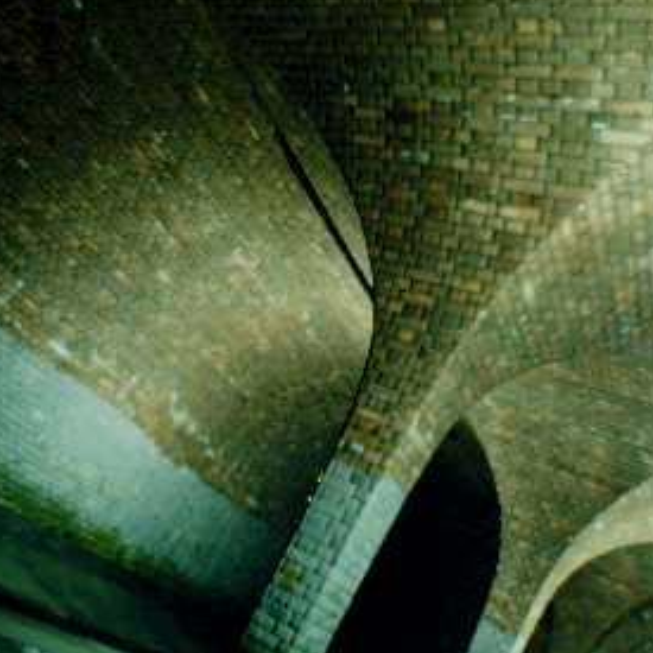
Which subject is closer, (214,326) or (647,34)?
(647,34)

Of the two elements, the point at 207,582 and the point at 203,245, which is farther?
the point at 207,582

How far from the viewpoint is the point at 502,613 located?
9.22 metres

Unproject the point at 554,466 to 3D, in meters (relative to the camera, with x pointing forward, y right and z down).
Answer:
(9.25, 2.76, 1.70)

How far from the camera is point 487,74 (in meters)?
4.95

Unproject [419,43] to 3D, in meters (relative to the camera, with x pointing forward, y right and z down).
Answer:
(5.12, 0.62, -1.90)

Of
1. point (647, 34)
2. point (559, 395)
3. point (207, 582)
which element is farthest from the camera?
point (207, 582)

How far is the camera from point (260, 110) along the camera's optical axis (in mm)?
6745

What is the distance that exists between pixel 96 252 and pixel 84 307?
0.70 meters

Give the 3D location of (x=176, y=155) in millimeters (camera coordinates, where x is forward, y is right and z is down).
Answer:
(8003, -1585, -1804)

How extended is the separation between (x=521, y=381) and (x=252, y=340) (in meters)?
3.79

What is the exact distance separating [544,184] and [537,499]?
5491mm

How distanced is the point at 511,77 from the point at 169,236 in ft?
16.7

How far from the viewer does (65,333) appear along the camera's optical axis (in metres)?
8.84

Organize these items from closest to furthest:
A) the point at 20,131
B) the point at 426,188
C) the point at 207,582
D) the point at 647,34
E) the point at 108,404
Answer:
the point at 647,34 < the point at 426,188 < the point at 20,131 < the point at 108,404 < the point at 207,582

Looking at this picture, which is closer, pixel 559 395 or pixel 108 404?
pixel 559 395

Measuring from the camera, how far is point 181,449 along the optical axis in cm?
1096

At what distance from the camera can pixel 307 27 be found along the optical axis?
557 centimetres

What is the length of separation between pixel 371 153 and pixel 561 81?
1557 mm

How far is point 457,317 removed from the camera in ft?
17.9

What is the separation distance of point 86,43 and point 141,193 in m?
1.85

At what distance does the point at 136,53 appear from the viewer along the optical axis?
6.94 metres

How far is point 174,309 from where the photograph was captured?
32.0 ft
